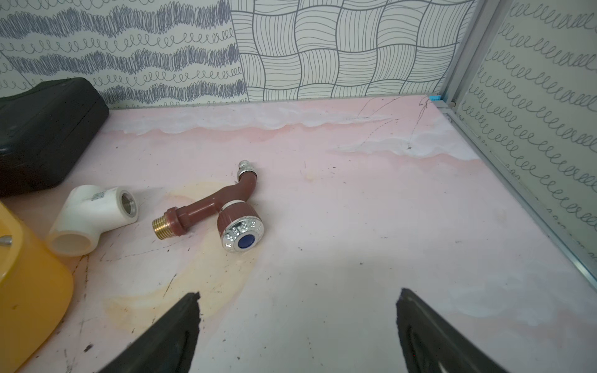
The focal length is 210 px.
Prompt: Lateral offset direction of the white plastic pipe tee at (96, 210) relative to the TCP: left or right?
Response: left

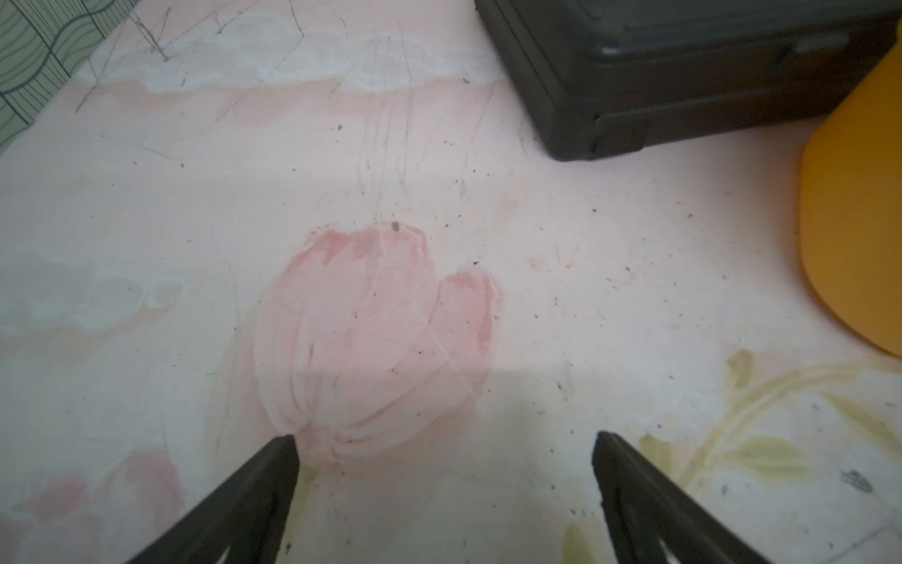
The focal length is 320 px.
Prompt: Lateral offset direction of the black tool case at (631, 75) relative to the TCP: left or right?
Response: right

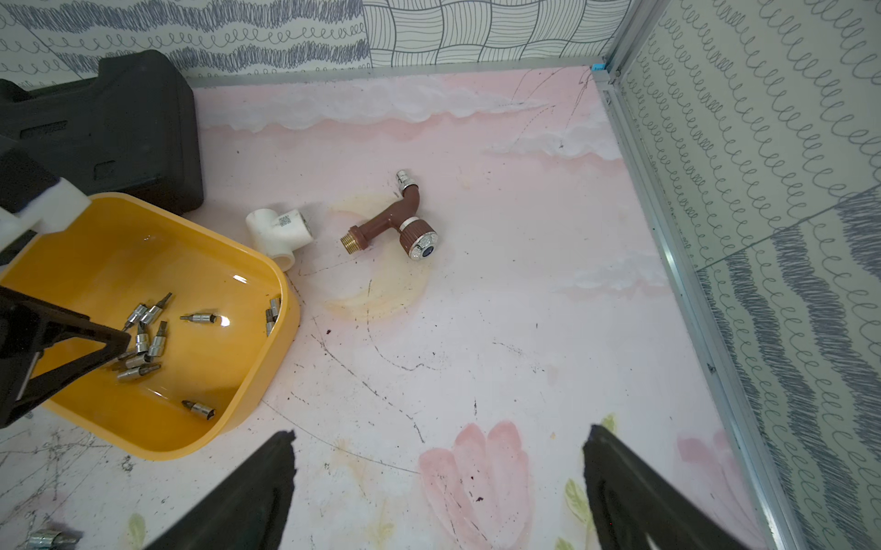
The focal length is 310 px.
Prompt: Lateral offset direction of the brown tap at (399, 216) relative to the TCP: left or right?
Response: left

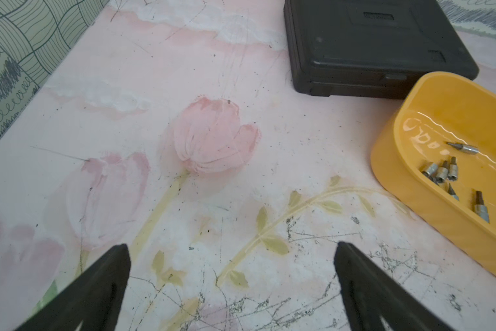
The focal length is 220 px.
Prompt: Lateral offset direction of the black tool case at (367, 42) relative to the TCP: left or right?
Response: right

